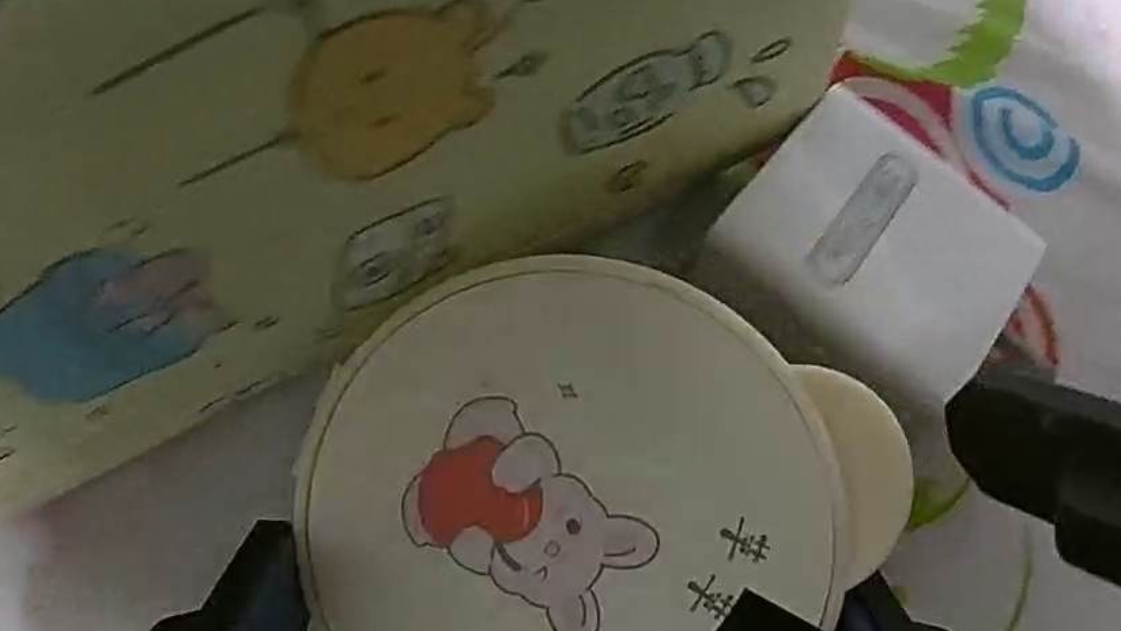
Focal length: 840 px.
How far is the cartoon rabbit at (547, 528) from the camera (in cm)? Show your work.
True span ≈ 2.7 cm
Edge pixels: (435, 454), (609, 569)
Apparent span = √((609 - 435)² + (569 - 454)²) = 209 px
Depth = focal length × true span / apparent span = 840 × 2.7 / 209 = 10.9 cm
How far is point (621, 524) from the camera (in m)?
0.10
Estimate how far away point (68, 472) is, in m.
0.11
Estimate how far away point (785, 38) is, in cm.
10.4
